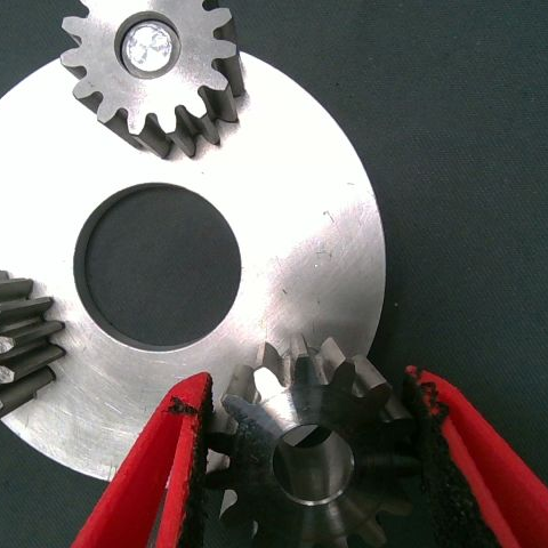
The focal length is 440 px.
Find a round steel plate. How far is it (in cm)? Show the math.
Location: (35, 168)
Edges: (36, 292), (346, 139)
Apparent size = √((346 − 36)² + (292 − 139)²) = 346 px
Actual size ≈ 10.5 cm
Depth = focal length × actual size ÷ apparent size = 440 × 10.5 ÷ 346 = 13.4 cm
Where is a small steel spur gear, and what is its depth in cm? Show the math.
Location: (155, 63)
Edges: (79, 78), (242, 78)
Apparent size = 242 − 79 = 163 px
Actual size ≈ 4.0 cm
Depth = focal length × actual size ÷ apparent size = 440 × 4.0 ÷ 163 = 10.8 cm
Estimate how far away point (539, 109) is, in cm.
13.8
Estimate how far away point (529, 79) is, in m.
0.137
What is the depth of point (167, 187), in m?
0.137
